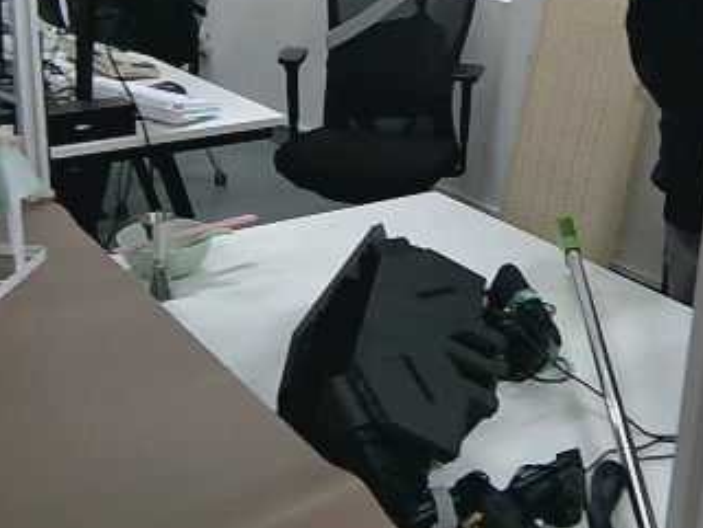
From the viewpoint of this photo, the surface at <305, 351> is 979 millimetres away.
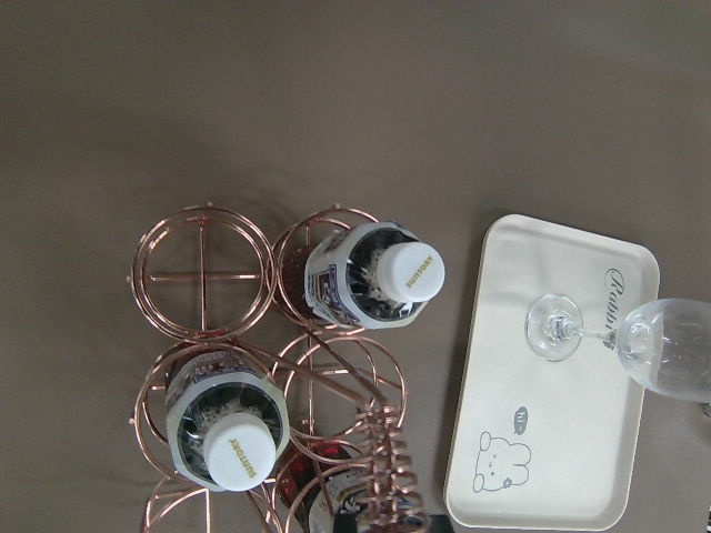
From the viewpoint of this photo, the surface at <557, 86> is 540 millimetres away.
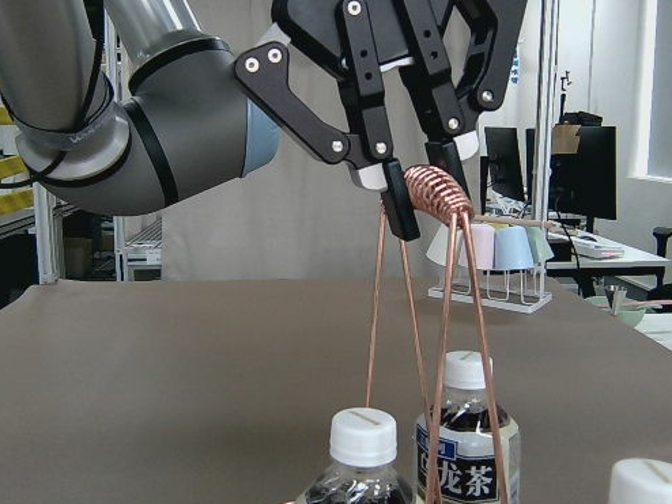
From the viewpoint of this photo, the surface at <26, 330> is 1141 millimetres away.
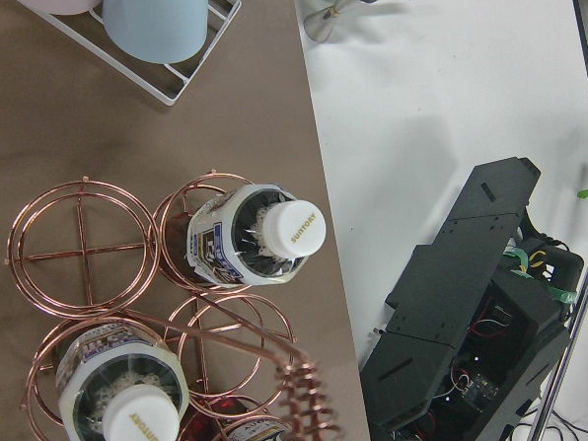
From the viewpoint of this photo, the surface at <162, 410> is 204 millimetres away.
